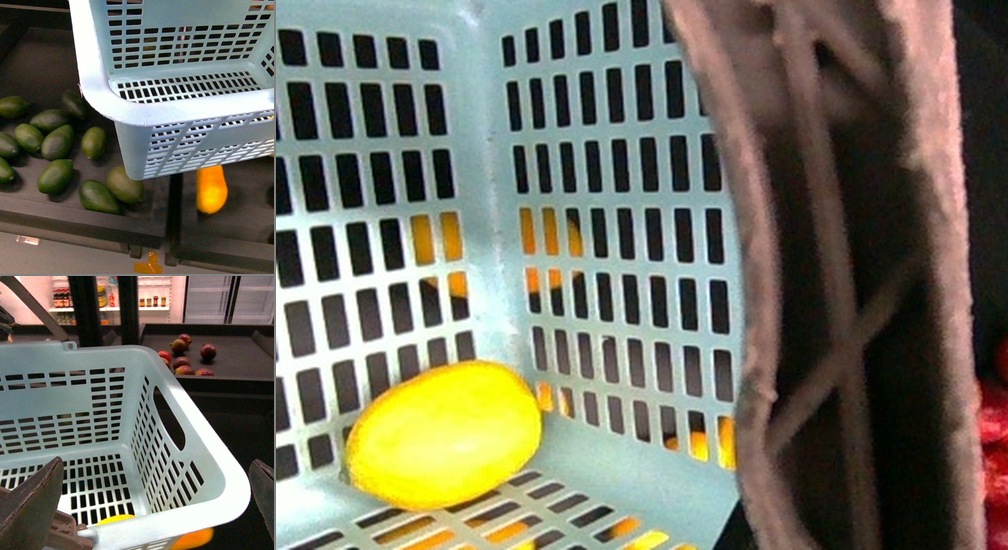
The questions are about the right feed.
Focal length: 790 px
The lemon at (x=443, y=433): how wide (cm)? 5.5 centimetres
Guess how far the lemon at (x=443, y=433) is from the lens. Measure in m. 0.307 metres
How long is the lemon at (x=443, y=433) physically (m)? 0.078 metres
